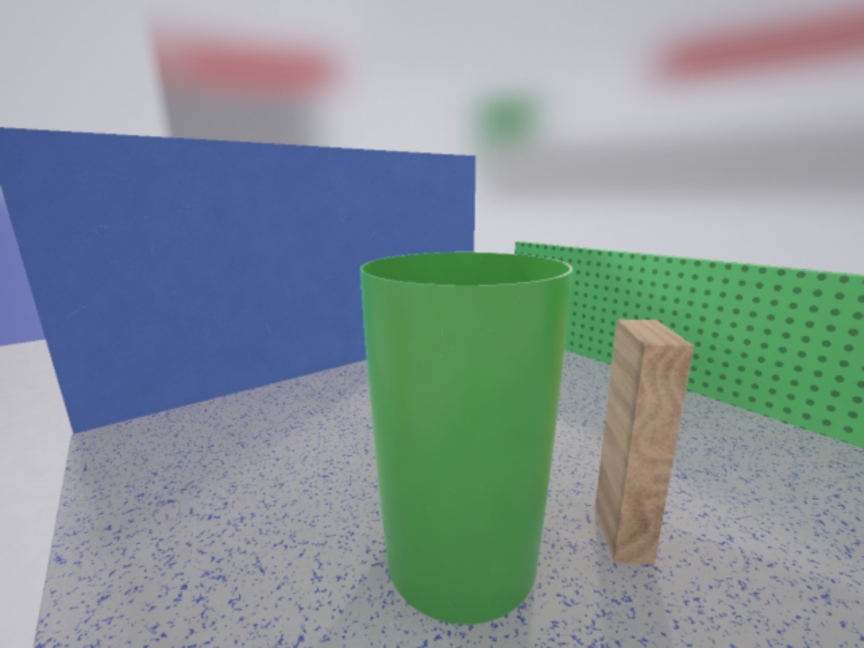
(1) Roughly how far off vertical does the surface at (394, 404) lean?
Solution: roughly 1°
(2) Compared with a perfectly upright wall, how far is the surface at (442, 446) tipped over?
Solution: roughly 1°
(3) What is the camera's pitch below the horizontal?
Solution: roughly 17°
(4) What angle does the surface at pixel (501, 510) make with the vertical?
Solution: roughly 2°
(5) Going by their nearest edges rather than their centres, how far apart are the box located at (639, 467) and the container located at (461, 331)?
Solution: roughly 5 centimeters
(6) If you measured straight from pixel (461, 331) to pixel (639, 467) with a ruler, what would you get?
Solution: roughly 19 centimeters
